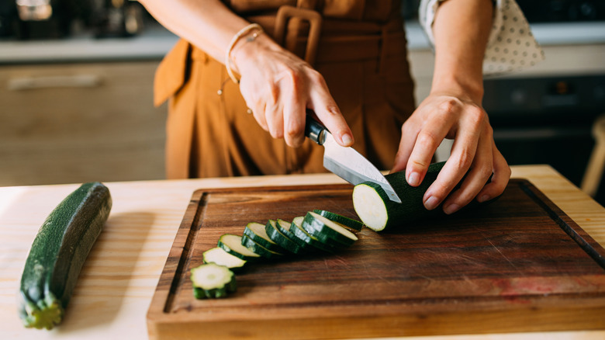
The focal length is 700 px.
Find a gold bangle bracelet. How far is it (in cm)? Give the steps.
Location: (233, 43)
Edges: (227, 73), (252, 23)
Span in the image = sqrt((252 - 227)**2 + (73 - 23)**2) = 56 px
Real span ~ 6.5 cm
Depth = focal length * real span / span in the image = 700 * 6.5 / 56 = 81.2 cm
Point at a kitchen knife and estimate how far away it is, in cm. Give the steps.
Location: (346, 160)
Edges: (305, 126), (399, 202)
Span in the image = sqrt((399 - 305)**2 + (202 - 126)**2) = 121 px
Real span ~ 13.4 cm
Depth = focal length * real span / span in the image = 700 * 13.4 / 121 = 77.5 cm
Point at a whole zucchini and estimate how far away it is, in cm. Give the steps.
Location: (61, 255)
Edges: (27, 325), (95, 182)
Span in the image = sqrt((95 - 27)**2 + (325 - 182)**2) = 158 px
Real span ~ 14.7 cm
Depth = focal length * real span / span in the image = 700 * 14.7 / 158 = 65.1 cm
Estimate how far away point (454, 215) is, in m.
0.778
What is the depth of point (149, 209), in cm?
81.6
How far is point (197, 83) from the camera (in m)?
0.953
